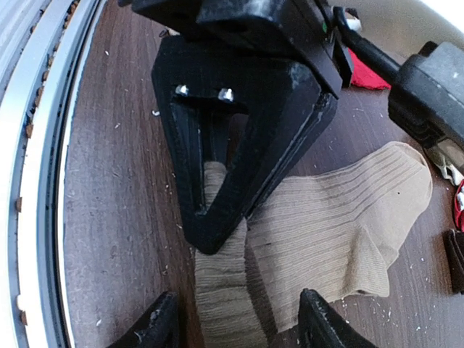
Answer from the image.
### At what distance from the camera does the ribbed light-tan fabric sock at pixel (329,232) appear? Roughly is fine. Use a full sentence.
The distance from the camera to the ribbed light-tan fabric sock at pixel (329,232) is 6 in.

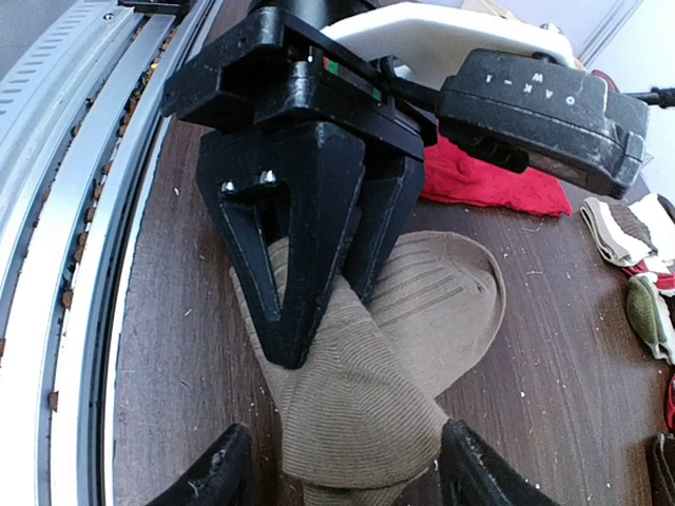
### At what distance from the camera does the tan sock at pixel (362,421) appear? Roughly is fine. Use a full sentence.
The distance from the camera to the tan sock at pixel (362,421) is 4 in.

